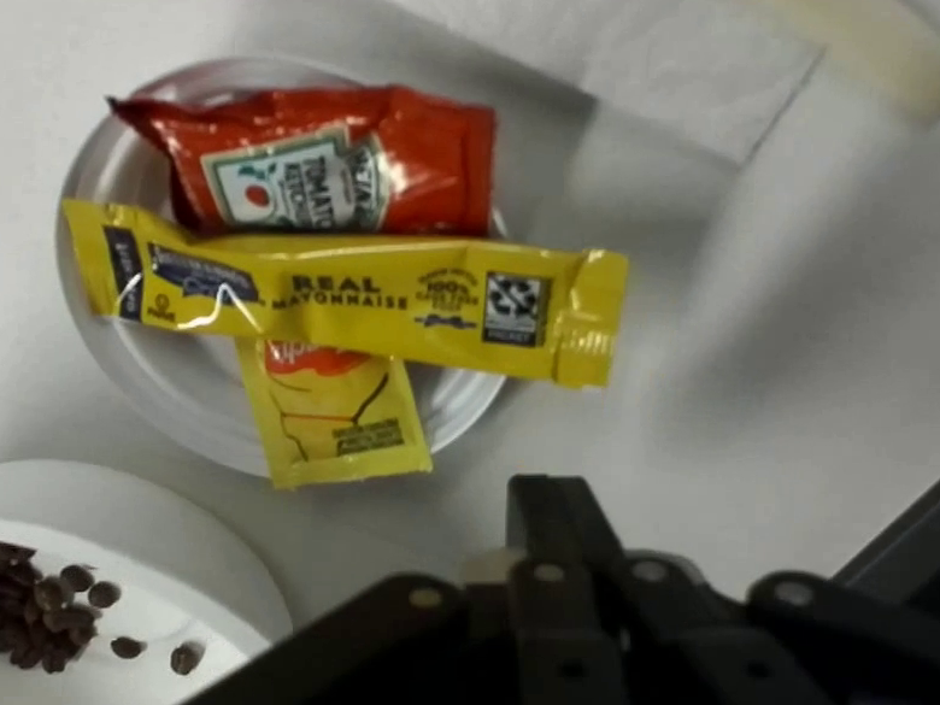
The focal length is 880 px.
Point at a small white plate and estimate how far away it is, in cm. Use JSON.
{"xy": [172, 370], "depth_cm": 20.3}
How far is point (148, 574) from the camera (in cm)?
17.5
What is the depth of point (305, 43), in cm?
16.3
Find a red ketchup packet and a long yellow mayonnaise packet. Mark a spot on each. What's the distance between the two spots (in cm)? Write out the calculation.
Red ketchup packet: at (300, 159), depth ≈ 15.1 cm
Long yellow mayonnaise packet: at (466, 304), depth ≈ 16.0 cm
Gap in the image plane ≈ 3.7 cm
Depth gap = 16.0 - 15.1 = 0.9 cm
Distance = √(gap in the image plane² + depth gap²) = √(3.7² + 0.9²) = 3.8 cm
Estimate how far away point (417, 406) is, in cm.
18.9
